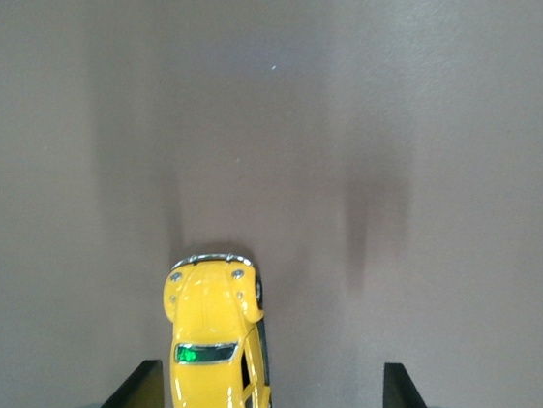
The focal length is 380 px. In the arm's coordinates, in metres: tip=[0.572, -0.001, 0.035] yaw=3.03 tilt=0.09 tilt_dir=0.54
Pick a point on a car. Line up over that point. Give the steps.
Car: at (217, 363)
Spot straight below the gripper: (285, 334)
Gap right in the image ≈ -0.028 m
Gap up in the image ≈ 0.000 m
Image right, in the arm's axes = (cos(yaw), sin(yaw)) = (cos(3.03), sin(3.03)) = (-0.994, 0.111)
Image up, in the arm's axes = (-sin(yaw), cos(yaw)) = (-0.111, -0.994)
Move = gap right * image right + gap up * image up = -0.028 * (-0.994, 0.111) + 0.000 * (-0.111, -0.994) = (0.028, -0.003) m
New position = tip + move = (0.572, -0.001) + (0.028, -0.003) = (0.600, -0.004) m
Length of the move = sqrt(0.028^2 + (-0.003)^2) = 0.028 m
Lined up before moving (within 0.02 m)? 0.028 >= 0.02, so no
